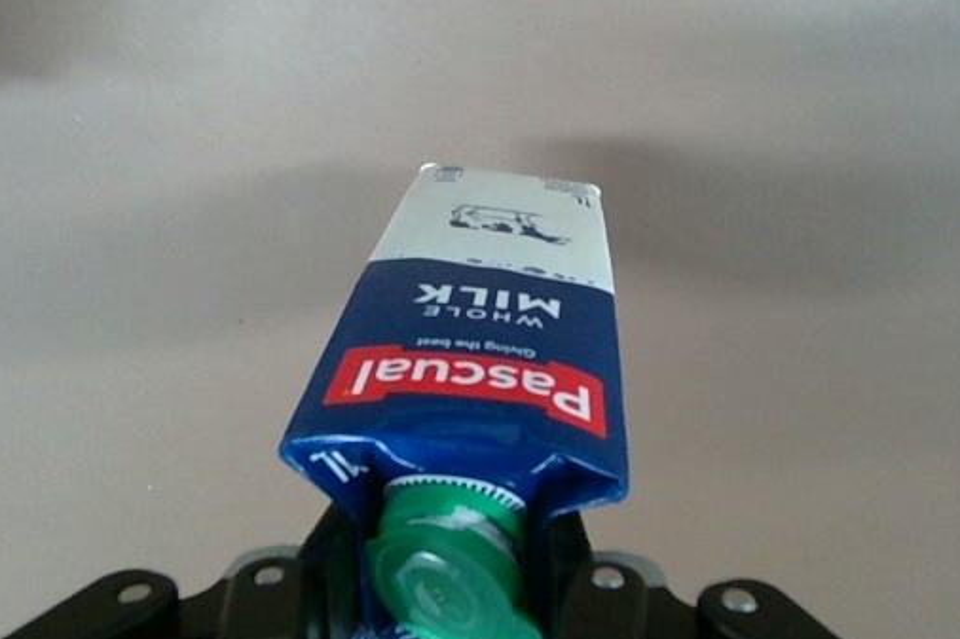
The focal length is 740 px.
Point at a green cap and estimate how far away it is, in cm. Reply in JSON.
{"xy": [444, 550], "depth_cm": 12.5}
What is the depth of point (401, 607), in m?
0.132
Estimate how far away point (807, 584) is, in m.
0.537
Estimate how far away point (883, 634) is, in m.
0.548
